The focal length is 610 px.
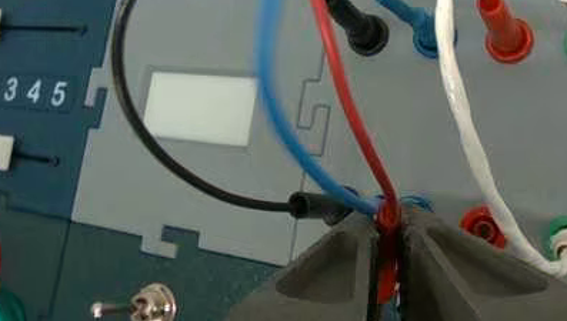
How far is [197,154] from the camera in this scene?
23.1cm

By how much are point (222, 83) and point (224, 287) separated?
74 mm

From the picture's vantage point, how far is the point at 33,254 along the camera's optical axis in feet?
0.870

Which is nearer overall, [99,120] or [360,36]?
[360,36]

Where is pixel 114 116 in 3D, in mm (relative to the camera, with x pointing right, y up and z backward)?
(-67, 18, -254)

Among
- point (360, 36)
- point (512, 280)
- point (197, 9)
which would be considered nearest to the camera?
point (512, 280)

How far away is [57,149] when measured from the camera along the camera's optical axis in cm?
26.7

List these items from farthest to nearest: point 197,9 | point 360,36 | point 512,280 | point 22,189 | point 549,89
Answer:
1. point 22,189
2. point 197,9
3. point 360,36
4. point 549,89
5. point 512,280

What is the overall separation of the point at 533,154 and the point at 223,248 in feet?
0.362

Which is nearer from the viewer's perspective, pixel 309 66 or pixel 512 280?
pixel 512 280

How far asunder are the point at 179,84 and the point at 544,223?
14.4 cm

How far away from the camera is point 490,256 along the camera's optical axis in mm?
101

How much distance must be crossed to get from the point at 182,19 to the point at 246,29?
0.032 m

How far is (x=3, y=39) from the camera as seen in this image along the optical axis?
11.57 inches

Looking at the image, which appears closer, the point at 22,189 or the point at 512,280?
the point at 512,280

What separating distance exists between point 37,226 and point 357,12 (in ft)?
0.538

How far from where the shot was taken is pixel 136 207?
24.2 cm

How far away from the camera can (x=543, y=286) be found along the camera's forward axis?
89 millimetres

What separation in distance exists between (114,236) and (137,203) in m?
0.016

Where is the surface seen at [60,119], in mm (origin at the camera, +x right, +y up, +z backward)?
(-94, 18, -269)

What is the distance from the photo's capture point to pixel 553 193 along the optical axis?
0.544 feet

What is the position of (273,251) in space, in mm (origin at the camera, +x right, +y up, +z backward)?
(-3, -31, -210)

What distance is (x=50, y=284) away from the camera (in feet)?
0.846
